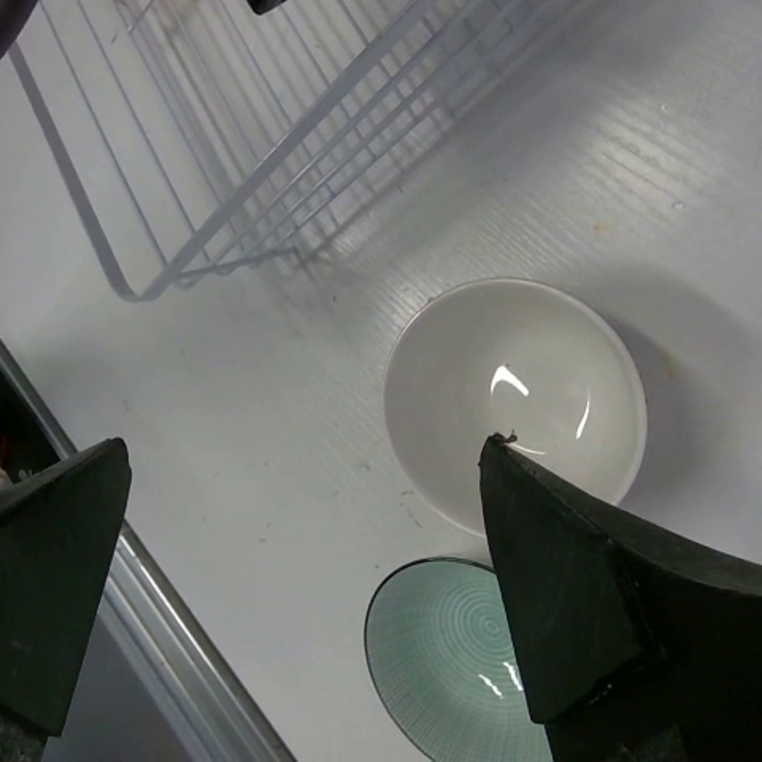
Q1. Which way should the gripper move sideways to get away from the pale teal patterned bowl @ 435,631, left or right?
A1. Left

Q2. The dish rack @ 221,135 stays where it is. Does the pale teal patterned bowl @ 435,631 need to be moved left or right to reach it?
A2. Left

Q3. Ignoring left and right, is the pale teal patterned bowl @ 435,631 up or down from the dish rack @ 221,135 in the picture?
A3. Down

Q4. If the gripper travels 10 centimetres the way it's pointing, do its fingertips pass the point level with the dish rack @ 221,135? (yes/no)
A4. No

